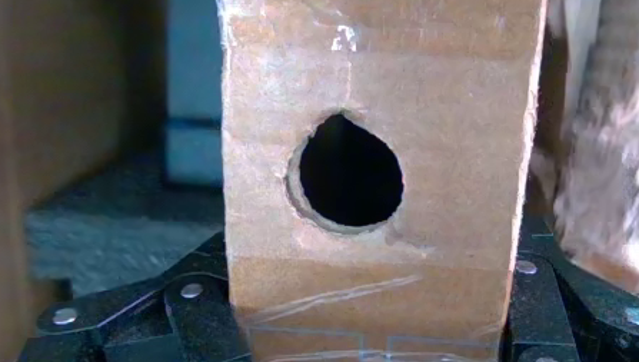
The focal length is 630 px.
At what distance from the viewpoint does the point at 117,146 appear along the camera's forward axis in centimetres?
44.7

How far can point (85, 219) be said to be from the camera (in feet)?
1.219

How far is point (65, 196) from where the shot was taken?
0.391 meters

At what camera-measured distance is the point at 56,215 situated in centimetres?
37.1

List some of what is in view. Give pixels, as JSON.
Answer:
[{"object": "box", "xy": [383, 47]}]

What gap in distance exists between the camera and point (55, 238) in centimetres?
37.2
